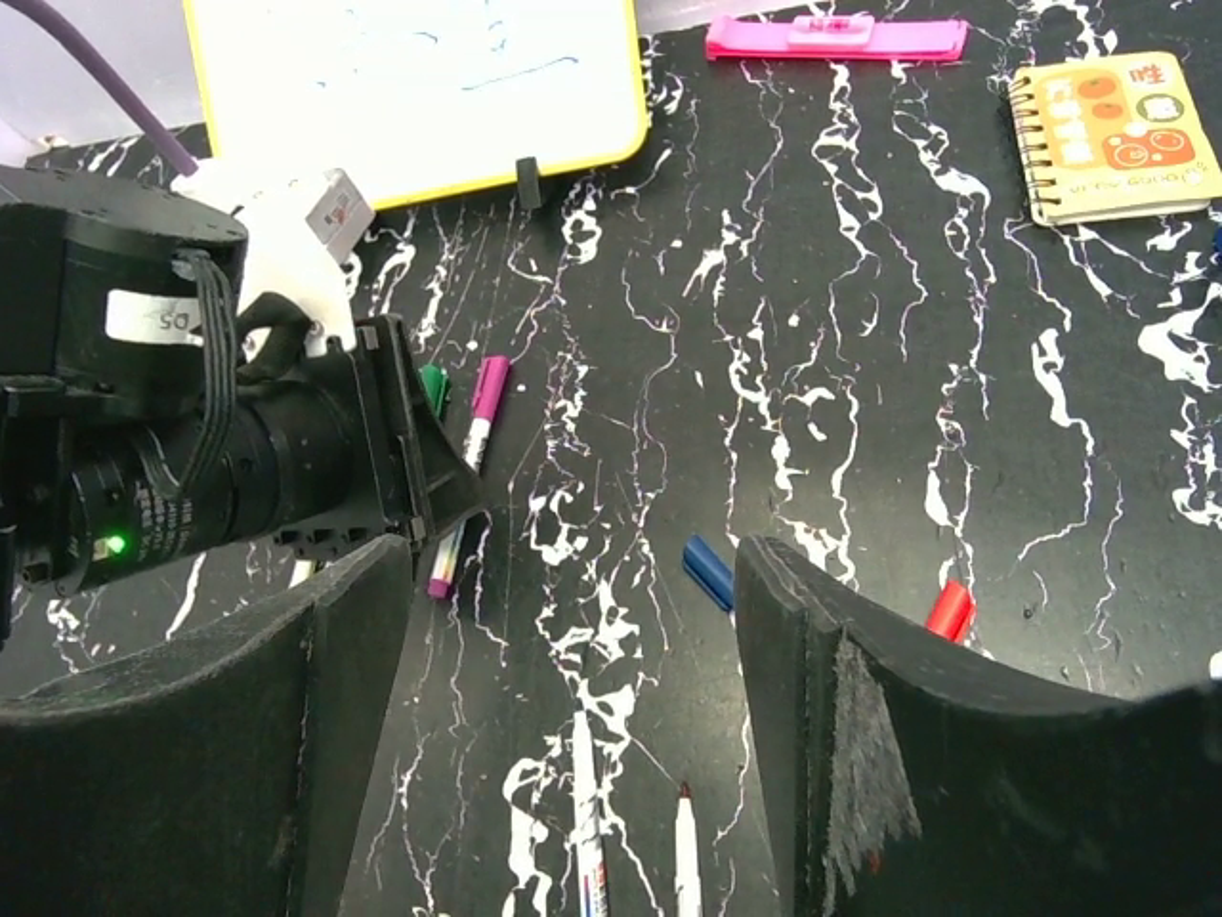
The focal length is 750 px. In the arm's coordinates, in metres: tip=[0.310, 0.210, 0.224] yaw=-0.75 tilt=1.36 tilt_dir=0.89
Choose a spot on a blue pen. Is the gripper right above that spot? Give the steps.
Blue pen: at (701, 564)
Going straight down, the gripper lands at: (731, 710)
Offset right in the image ≈ -0.007 m
Offset up in the image ≈ 0.065 m
Image right, in the arm's axes = (cos(yaw), sin(yaw)) = (cos(-0.75), sin(-0.75)) = (0.732, -0.682)
Image up, in the arm's axes = (-sin(yaw), cos(yaw)) = (0.682, 0.732)
Move = offset right × image right + offset up × image up = -0.007 × (0.732, -0.682) + 0.065 × (0.682, 0.732) = (0.039, 0.052) m
Target = tip + move = (0.310, 0.210) + (0.039, 0.052) = (0.349, 0.262) m
Length of the move = √(0.039² + 0.052²) = 0.065 m
Lined up (within 0.02 m)? 0.065 ≥ 0.02, so no
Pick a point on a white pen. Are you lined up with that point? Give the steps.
White pen: at (684, 822)
Going straight down, the gripper lands at: (731, 710)
Offset right in the image ≈ -0.023 m
Offset up in the image ≈ -0.044 m
Image right, in the arm's axes = (cos(yaw), sin(yaw)) = (cos(-0.75), sin(-0.75)) = (0.732, -0.682)
Image up, in the arm's axes = (-sin(yaw), cos(yaw)) = (0.682, 0.732)
Move = offset right × image right + offset up × image up = -0.023 × (0.732, -0.682) + (-0.044) × (0.682, 0.732) = (-0.047, -0.017) m
Target = tip + move = (0.310, 0.210) + (-0.047, -0.017) = (0.263, 0.193) m
Length of the move = √((-0.047)² + (-0.017)²) = 0.050 m
Lined up (within 0.02 m)? 0.050 ≥ 0.02, so no
